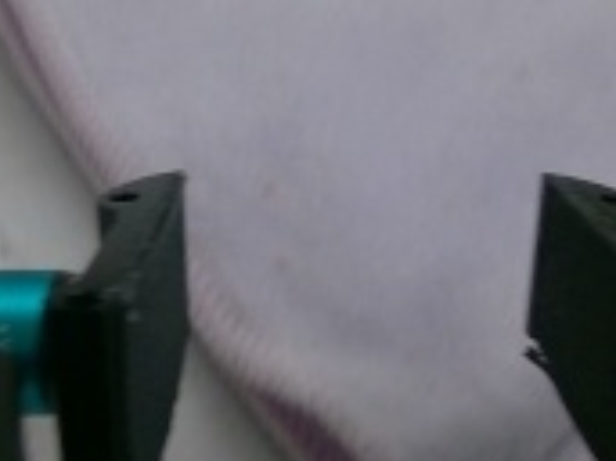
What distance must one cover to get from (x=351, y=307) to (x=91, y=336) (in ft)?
0.242

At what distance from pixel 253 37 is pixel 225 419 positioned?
0.315 feet

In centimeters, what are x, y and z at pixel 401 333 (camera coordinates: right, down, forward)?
(1.6, 1.8, 13.6)

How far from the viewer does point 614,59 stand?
0.724 feet

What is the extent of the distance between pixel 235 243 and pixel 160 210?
0.177 feet

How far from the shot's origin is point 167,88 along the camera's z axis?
0.167 metres

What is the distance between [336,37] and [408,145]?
0.121 feet

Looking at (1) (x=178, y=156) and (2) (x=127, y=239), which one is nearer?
(2) (x=127, y=239)

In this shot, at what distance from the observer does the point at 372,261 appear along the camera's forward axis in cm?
15.2

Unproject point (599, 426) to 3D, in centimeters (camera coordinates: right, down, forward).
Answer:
(3.1, 2.1, 8.6)

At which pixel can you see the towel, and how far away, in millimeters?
[459,91], 195 millimeters

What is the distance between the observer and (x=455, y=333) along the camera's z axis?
139 mm

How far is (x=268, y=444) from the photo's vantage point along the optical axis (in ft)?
0.419

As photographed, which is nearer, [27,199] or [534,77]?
[27,199]

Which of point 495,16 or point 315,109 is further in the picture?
point 495,16

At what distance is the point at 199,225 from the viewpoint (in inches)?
5.63

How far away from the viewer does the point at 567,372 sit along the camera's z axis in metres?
0.094

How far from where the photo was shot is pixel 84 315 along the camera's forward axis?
7.0 centimetres
